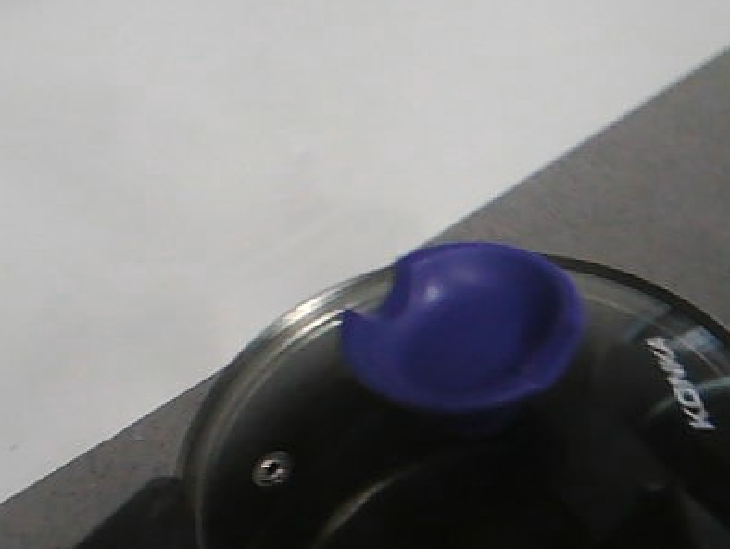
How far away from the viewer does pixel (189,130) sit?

0.451 m.

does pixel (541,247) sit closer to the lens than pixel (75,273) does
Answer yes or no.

No.

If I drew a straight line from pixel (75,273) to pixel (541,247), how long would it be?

0.279 m.

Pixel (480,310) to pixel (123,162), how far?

0.256 m.

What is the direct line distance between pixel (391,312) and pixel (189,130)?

0.249 m.

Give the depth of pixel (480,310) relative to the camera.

0.232 m.

